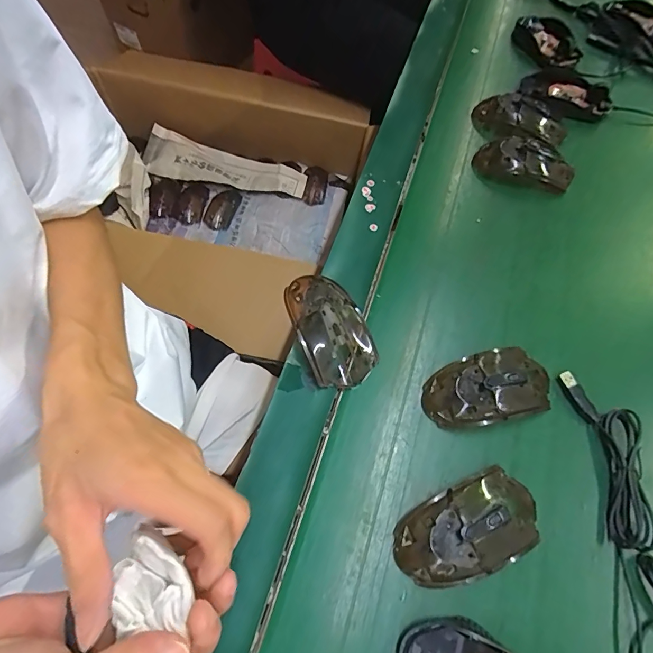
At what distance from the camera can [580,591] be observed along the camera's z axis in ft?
0.96

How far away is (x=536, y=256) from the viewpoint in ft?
1.38

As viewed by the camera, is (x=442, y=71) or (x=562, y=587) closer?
(x=562, y=587)

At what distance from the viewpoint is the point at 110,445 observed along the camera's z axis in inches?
8.79

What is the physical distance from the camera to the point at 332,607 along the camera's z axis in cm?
27.9

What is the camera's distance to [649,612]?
288 millimetres

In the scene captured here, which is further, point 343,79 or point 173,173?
point 343,79

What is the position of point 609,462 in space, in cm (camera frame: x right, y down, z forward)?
(23.4, 11.3, 33.0)

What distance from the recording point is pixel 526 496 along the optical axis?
304 millimetres

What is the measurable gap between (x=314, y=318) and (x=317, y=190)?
2.153ft

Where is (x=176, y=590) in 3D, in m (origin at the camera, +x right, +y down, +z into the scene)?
(-0.084, 0.149, 0.227)

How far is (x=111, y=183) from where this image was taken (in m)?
0.34

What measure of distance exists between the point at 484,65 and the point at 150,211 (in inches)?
26.91

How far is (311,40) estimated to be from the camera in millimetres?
1163

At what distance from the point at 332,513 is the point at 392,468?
0.06 meters

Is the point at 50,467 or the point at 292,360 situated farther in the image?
the point at 292,360

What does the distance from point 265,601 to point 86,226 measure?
13.01 inches

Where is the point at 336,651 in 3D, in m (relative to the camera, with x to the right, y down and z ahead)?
(0.007, 0.218, 0.270)

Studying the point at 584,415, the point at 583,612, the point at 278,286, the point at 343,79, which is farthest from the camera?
the point at 343,79

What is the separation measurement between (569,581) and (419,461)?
0.14 m

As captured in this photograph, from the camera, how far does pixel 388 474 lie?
1.046 feet

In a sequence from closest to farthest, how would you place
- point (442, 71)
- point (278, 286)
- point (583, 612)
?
point (583, 612)
point (442, 71)
point (278, 286)

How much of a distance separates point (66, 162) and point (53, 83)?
0.173 feet
